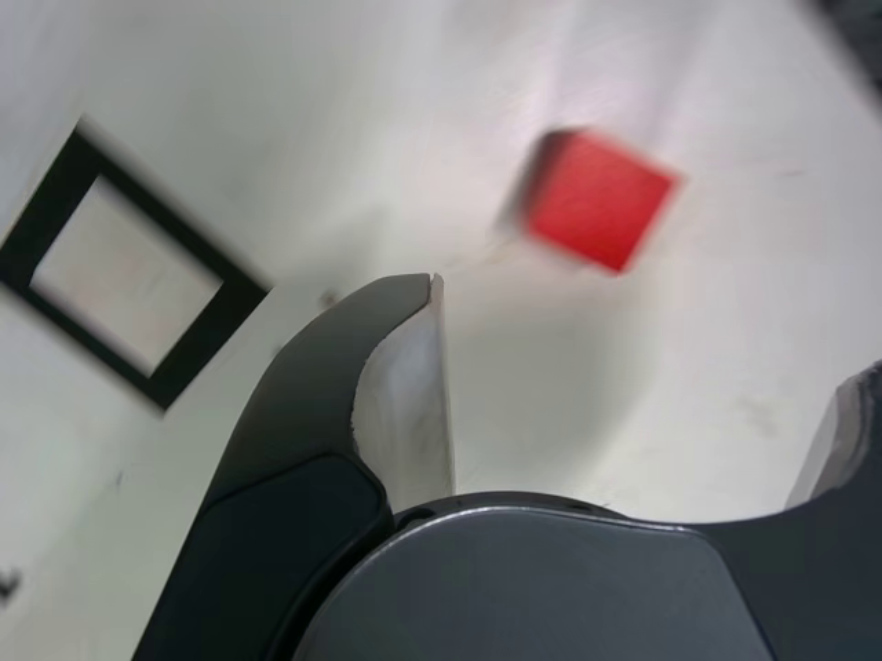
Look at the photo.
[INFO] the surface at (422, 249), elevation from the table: 0 centimeters.
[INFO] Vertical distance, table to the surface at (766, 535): 19 centimeters.
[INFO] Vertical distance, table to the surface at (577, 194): 3 centimeters.
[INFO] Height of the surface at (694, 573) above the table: 19 centimeters.
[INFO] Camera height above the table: 23 centimeters.
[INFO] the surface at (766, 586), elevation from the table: 19 centimeters.
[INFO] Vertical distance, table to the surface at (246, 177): 0 centimeters.
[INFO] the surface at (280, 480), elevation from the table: 18 centimeters.
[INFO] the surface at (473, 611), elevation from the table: 19 centimeters.
